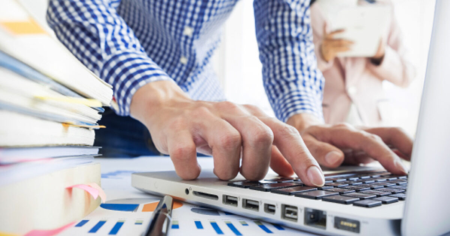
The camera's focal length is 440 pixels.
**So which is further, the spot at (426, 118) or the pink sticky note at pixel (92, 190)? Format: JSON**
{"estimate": "pink sticky note at pixel (92, 190)"}

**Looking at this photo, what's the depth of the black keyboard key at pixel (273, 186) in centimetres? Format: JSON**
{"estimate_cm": 39.0}

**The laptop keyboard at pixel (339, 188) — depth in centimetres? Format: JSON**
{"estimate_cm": 40.0}

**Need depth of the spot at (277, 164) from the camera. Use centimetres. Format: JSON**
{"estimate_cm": 48.5}

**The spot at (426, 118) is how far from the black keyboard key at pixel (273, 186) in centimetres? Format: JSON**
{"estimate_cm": 14.8}

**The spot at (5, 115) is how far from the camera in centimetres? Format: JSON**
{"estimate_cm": 25.4}

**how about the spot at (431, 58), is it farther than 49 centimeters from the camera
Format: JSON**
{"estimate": false}

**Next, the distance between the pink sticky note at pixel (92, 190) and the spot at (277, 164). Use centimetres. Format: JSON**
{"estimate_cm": 21.2}

